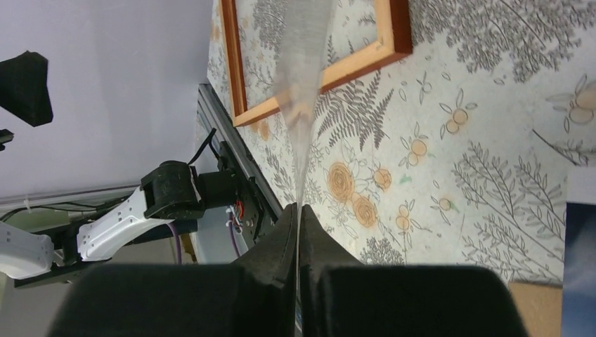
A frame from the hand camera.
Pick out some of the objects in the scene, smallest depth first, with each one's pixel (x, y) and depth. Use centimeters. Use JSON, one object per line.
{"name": "brown cardboard piece", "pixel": [539, 307], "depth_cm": 16.1}
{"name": "wooden frame", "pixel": [393, 43], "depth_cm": 20.2}

